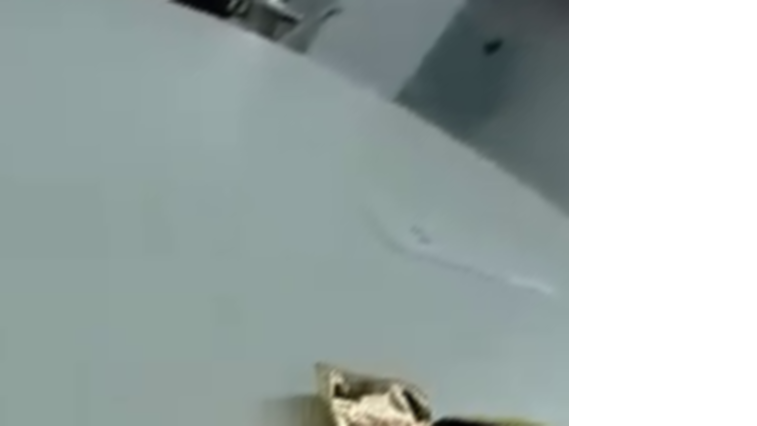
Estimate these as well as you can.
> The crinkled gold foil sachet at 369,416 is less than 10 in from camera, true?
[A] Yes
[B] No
A
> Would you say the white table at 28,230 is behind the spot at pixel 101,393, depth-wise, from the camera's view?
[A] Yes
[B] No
A
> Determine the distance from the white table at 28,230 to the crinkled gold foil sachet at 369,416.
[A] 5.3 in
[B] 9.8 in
A
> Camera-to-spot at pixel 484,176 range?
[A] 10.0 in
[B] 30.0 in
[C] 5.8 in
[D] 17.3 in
B
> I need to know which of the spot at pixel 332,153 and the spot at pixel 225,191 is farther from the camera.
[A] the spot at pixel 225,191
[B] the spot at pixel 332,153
B
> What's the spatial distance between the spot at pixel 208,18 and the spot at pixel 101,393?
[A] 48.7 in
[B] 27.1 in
B
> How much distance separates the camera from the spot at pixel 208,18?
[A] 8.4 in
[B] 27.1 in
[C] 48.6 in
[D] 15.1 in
B
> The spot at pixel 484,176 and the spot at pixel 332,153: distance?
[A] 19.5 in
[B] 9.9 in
A
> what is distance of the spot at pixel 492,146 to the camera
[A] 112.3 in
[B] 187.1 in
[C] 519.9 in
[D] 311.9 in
A
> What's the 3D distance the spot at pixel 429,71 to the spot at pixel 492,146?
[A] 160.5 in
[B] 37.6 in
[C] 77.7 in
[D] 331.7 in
B
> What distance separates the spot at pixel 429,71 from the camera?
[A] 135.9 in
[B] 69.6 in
A
